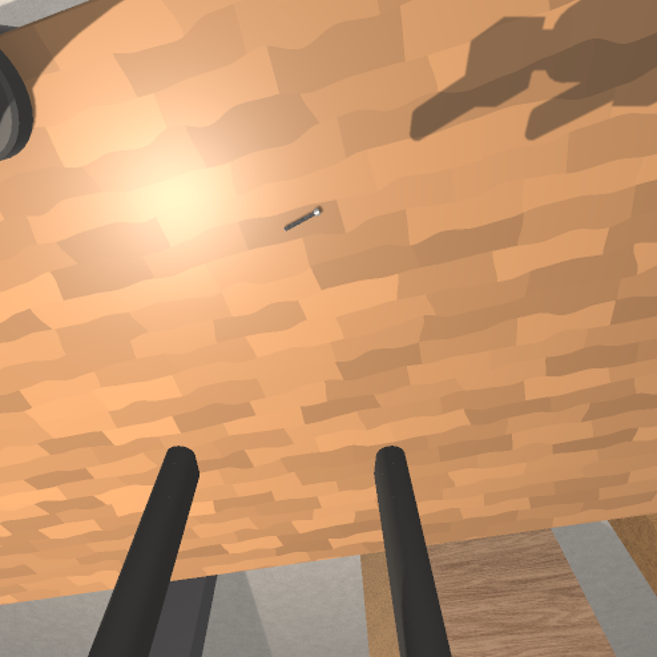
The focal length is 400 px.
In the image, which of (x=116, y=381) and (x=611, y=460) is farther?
(x=611, y=460)

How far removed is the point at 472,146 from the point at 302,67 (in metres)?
0.140

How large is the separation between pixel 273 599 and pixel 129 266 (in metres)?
2.553

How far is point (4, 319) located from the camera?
1.263 feet

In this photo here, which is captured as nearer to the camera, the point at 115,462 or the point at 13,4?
the point at 115,462

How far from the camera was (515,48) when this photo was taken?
283mm

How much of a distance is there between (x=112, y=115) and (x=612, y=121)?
1.218ft

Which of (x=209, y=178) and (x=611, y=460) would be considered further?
(x=611, y=460)

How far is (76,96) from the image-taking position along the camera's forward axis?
0.941ft

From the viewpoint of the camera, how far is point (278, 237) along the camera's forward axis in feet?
1.146

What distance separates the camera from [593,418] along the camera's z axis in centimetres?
48.0

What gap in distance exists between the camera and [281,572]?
7.087 feet

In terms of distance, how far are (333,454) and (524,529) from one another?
330mm

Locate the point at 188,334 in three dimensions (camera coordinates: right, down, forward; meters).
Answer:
(-0.142, 0.006, 0.401)

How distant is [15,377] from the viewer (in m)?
0.424

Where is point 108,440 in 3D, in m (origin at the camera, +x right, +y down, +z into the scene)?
(-0.269, 0.137, 0.480)

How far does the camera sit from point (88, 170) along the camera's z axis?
1.031 feet

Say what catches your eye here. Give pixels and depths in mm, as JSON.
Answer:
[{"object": "bolt", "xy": [302, 220], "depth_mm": 337}]
